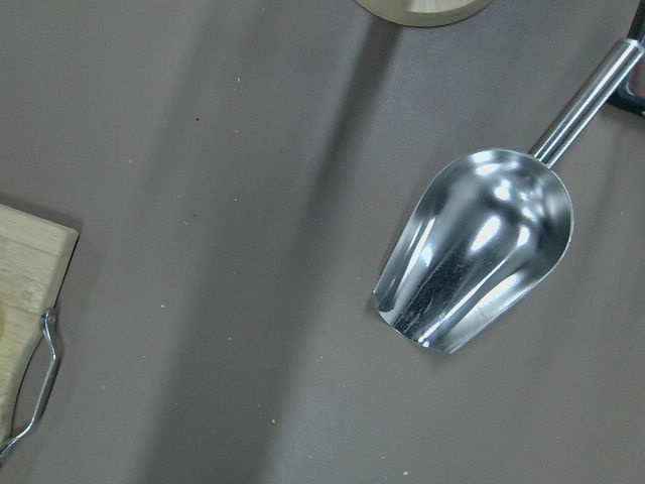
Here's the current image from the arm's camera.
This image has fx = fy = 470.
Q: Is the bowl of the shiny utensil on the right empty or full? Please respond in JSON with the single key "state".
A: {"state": "empty"}
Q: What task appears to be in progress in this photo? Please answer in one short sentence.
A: No task is clearly in progress; a metal scoop is simply lying on a grey surface.
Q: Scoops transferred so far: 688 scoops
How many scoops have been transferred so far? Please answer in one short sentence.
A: So far, 688 scoops have been transferred.
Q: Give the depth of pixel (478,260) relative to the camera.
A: Approximately 31.1 cm
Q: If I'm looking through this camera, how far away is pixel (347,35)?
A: Approximately 34.7 cm
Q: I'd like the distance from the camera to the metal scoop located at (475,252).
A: Approximately 31.1 cm
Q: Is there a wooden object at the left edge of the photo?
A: Yes, there is.
